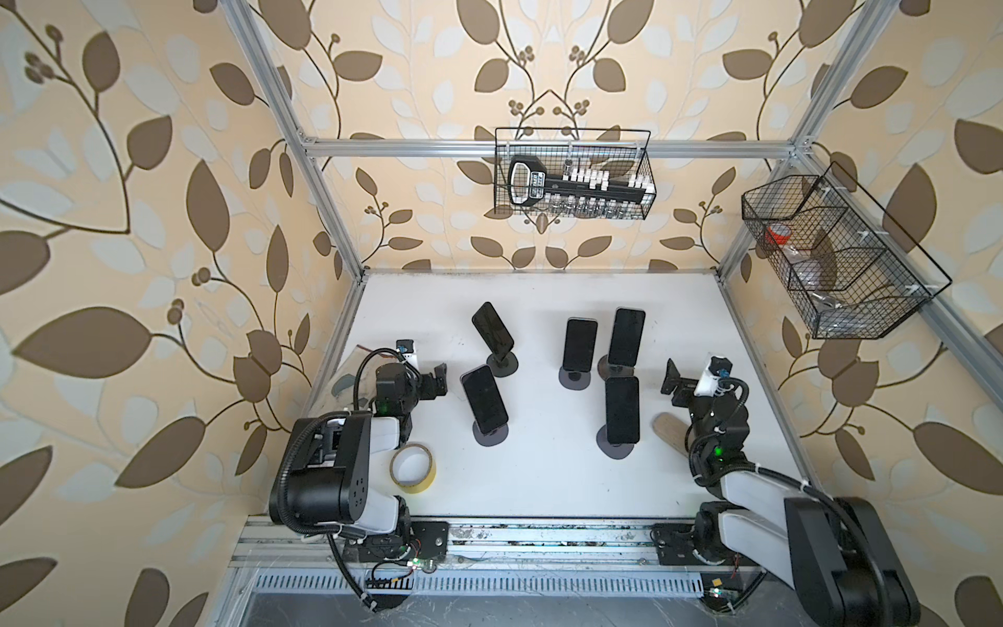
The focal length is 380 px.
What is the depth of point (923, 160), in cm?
65.2
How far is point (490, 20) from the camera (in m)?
0.750
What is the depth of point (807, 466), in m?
0.895
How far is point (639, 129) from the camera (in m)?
0.891
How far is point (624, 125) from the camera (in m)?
0.904
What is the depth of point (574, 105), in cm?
87.1
